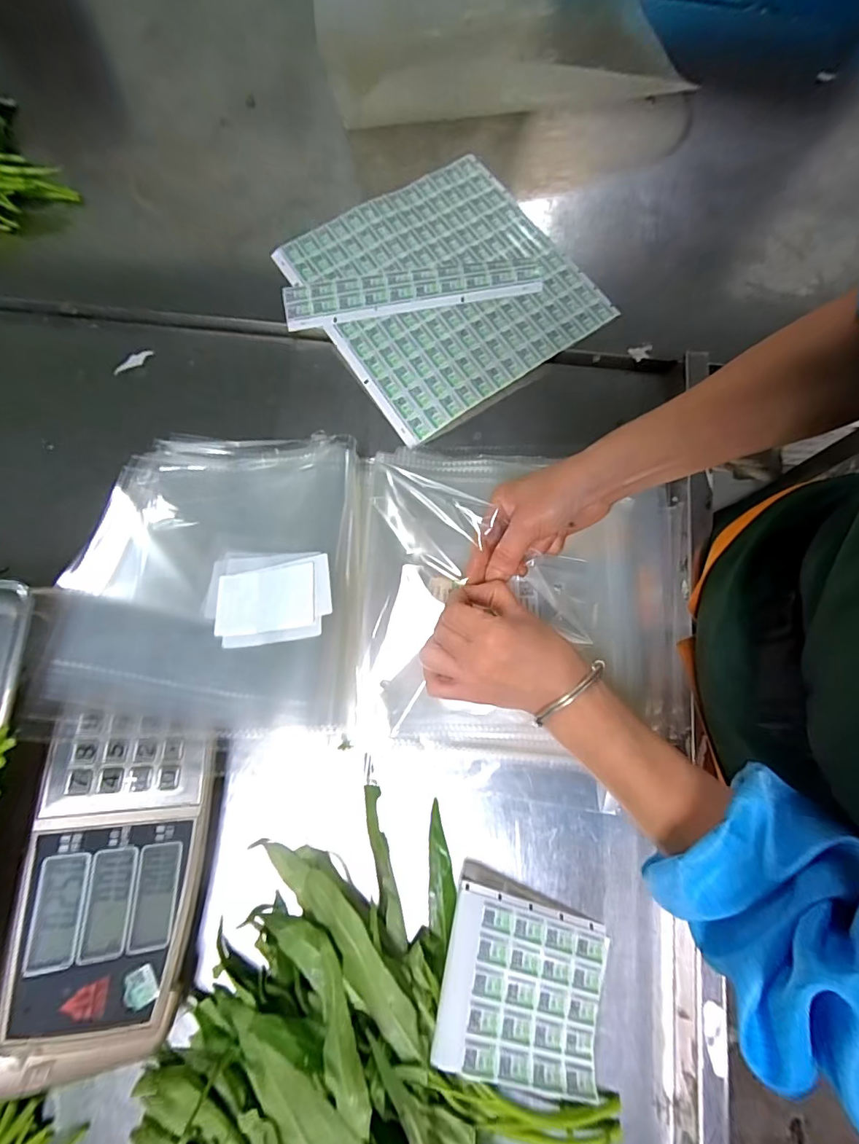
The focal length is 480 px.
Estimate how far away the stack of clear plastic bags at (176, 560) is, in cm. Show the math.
Edges: (38, 592), (358, 590)
Physical span ≈ 27.8 cm
Span in the image = sqrt((358 - 38)^2 + (592 - 590)^2) = 320 px
Distance from the camera = focal length * physical span / span in the image = 480 * 27.8 / 320 = 41.7 cm
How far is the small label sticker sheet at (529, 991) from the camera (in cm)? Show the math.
Edges: (543, 905), (511, 1091)
Physical span ≈ 14.3 cm
Span in the image = sqrt((543 - 511)^2 + (1091 - 905)^2) = 189 px
Distance from the camera = focal length * physical span / span in the image = 480 * 14.3 / 189 = 36.3 cm
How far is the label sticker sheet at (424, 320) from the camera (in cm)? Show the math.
Edges: (290, 332), (506, 188)
Physical span ≈ 28.7 cm
Span in the image = sqrt((506 - 290)^2 + (332 - 188)^2) = 260 px
Distance from the camera = focal length * physical span / span in the image = 480 * 28.7 / 260 = 53.0 cm
